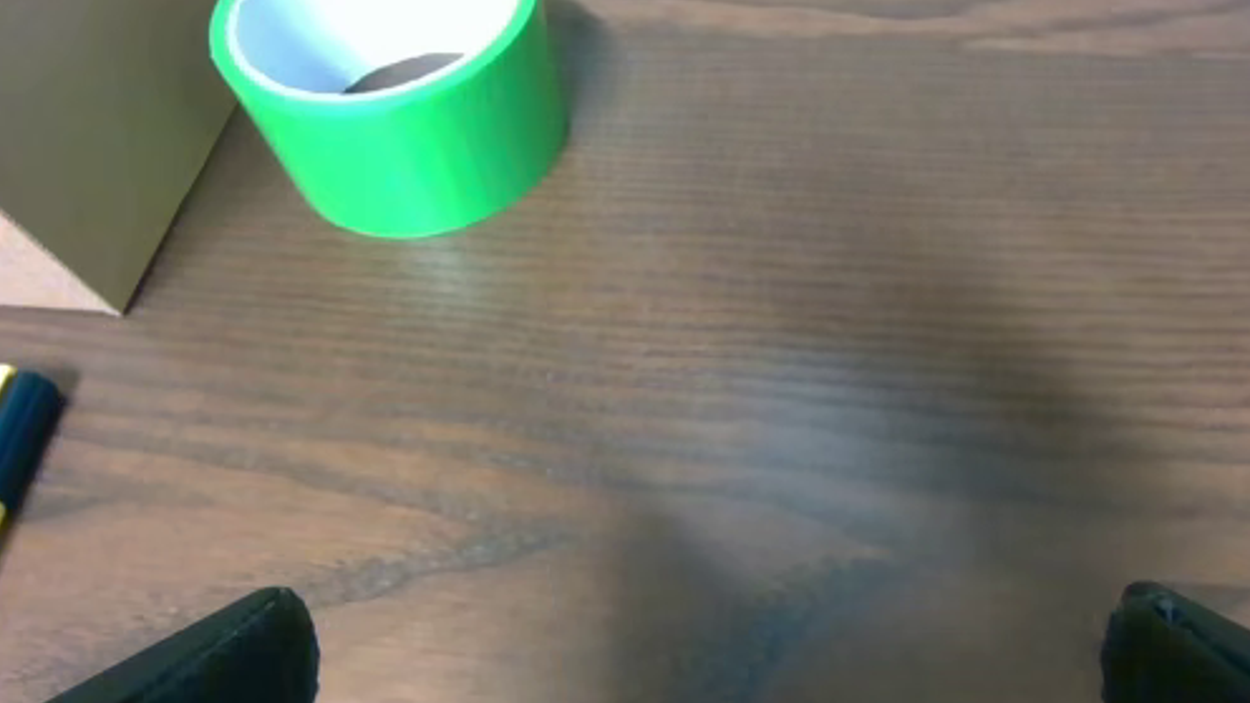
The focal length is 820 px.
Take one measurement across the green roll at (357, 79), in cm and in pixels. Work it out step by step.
True size ≈ 8.2 cm
Edges: (243, 103), (551, 40)
Size in the image = √((551 - 243)² + (103 - 40)²) = 314 px
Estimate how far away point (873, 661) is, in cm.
17.8
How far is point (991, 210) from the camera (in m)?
0.241
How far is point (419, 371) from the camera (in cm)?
21.8
